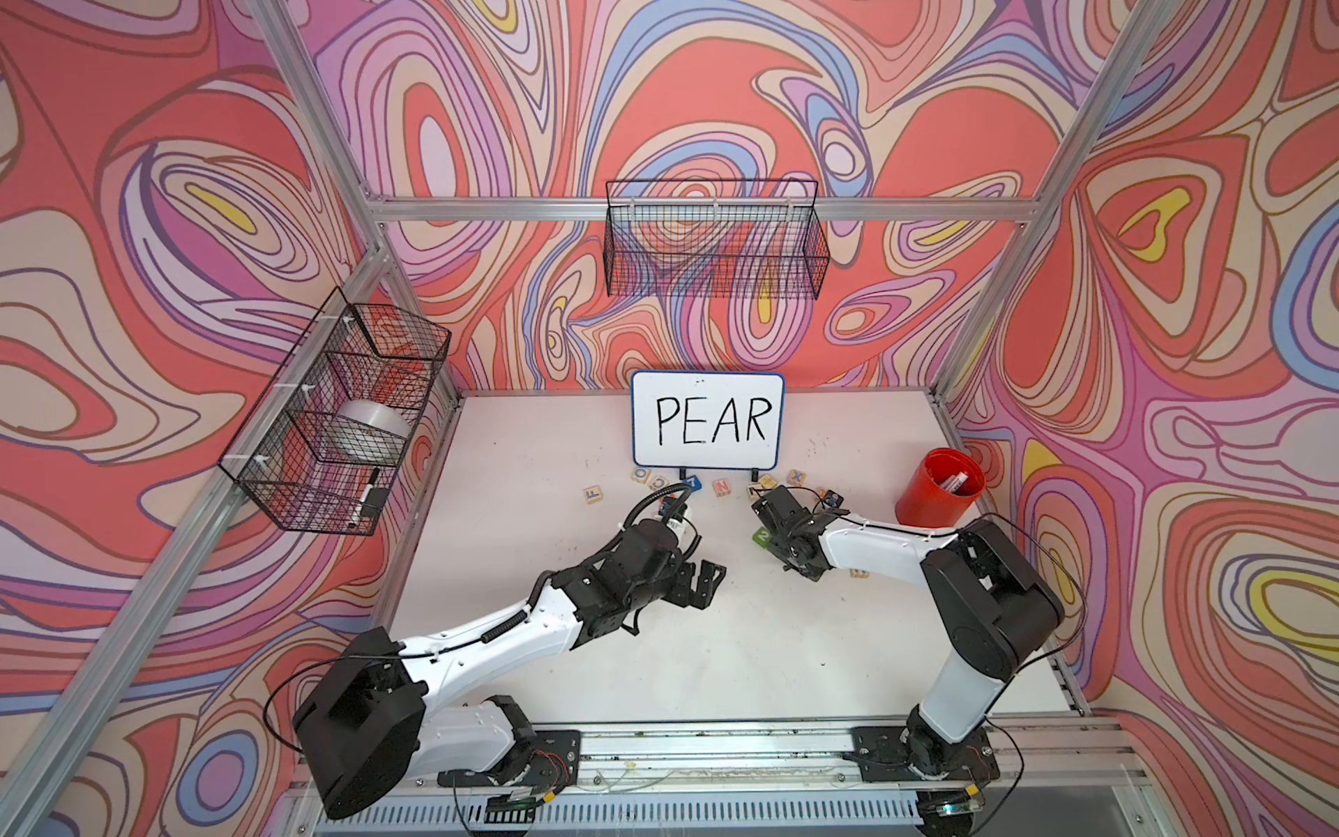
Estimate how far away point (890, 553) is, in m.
0.574
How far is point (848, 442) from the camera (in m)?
1.135
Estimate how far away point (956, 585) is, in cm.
48.5
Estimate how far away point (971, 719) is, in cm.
59.2
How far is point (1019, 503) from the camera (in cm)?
99.7
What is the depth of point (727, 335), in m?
1.159
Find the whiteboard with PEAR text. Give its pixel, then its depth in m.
(697, 420), 1.024 m
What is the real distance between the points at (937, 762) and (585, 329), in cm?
97.9
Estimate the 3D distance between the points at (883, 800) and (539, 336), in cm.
104.4
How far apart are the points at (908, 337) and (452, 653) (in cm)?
110.0
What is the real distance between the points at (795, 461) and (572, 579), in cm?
63.1
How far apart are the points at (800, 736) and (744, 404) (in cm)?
57.2
